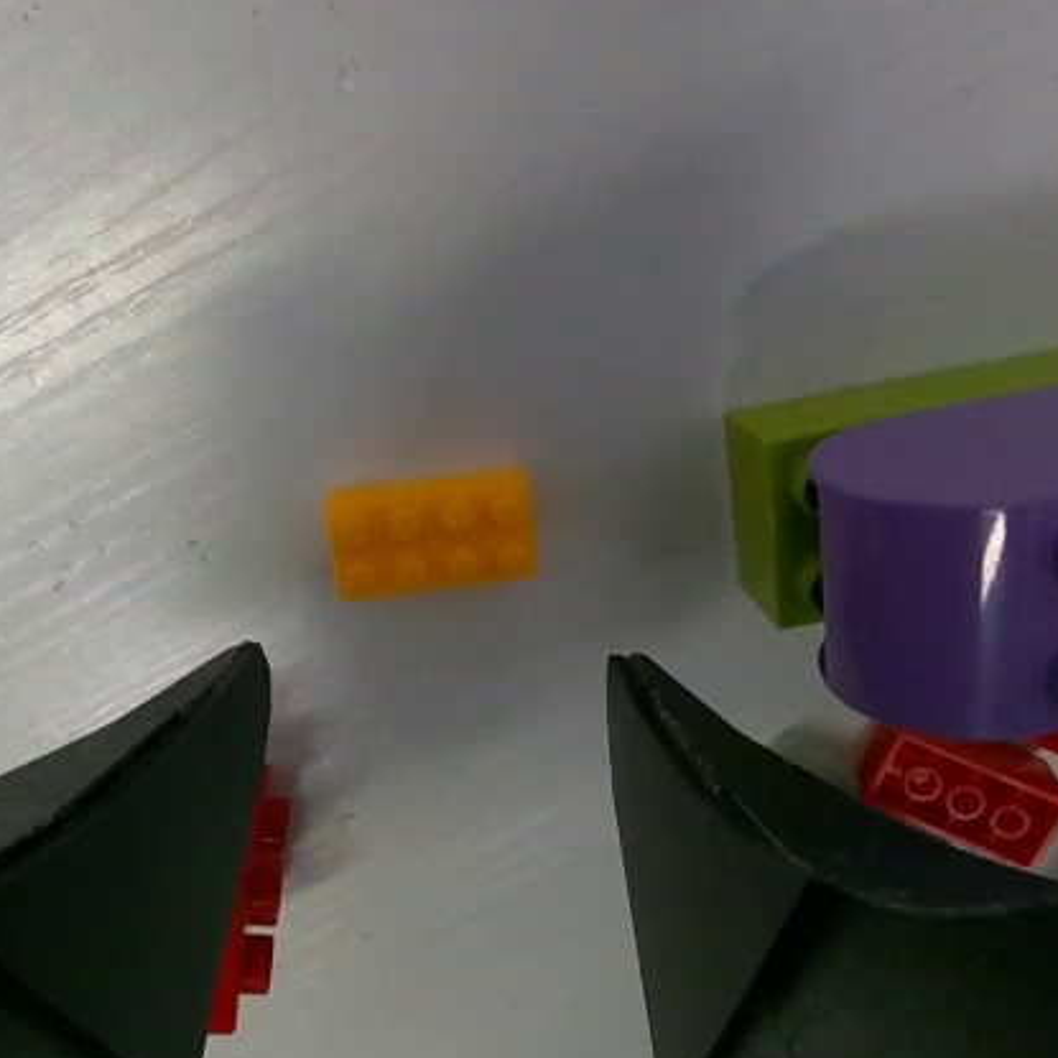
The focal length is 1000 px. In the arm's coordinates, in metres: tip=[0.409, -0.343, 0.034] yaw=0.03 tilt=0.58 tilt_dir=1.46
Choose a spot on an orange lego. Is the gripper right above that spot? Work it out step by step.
Orange lego: pixel (406, 539)
Going straight down, the gripper lands at: (428, 614)
Error right in the image ≈ -0.003 m
Error up in the image ≈ 0.017 m
Image right, in the arm's axes = (cos(yaw), sin(yaw)) = (cos(0.03), sin(0.03)) = (1.000, 0.030)
Image up, in the arm's axes = (-sin(yaw), cos(yaw)) = (-0.030, 1.000)
Move = error right × image right + error up × image up = -0.003 × (1.000, 0.030) + 0.017 × (-0.030, 1.000) = (-0.004, 0.017) m
New position = tip + move = (0.409, -0.343) + (-0.004, 0.017) = (0.405, -0.326) m
Distance to move = √((-0.004)² + 0.017²) = 0.017 m
Lined up (within 0.02 m)? 0.017 < 0.02, so yes
